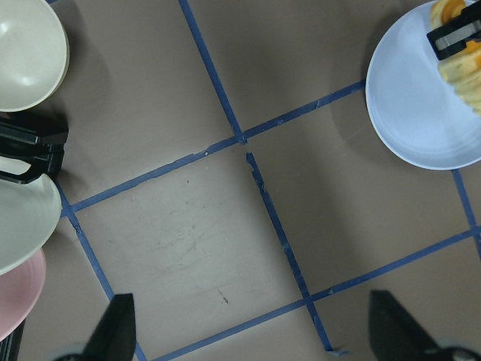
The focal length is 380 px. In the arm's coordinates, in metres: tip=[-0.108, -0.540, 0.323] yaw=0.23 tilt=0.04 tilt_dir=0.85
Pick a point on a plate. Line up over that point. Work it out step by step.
Plate: at (421, 120)
Spot straight below the gripper: (222, 184)
Gap right in the image ≈ 0.253 m
Gap up in the image ≈ 0.076 m
Image right, in the arm's axes = (cos(yaw), sin(yaw)) = (cos(0.23), sin(0.23)) = (0.974, 0.228)
Image up, in the arm's axes = (-sin(yaw), cos(yaw)) = (-0.228, 0.974)
Move = gap right × image right + gap up × image up = 0.253 × (0.974, 0.228) + 0.076 × (-0.228, 0.974) = (0.229, 0.132) m
Goal = tip + move = (-0.108, -0.540) + (0.229, 0.132) = (0.121, -0.408) m
Distance to move = √(0.229² + 0.132²) = 0.264 m
Lined up to begin with (within 0.02 m)? 0.264 ≥ 0.02, so no
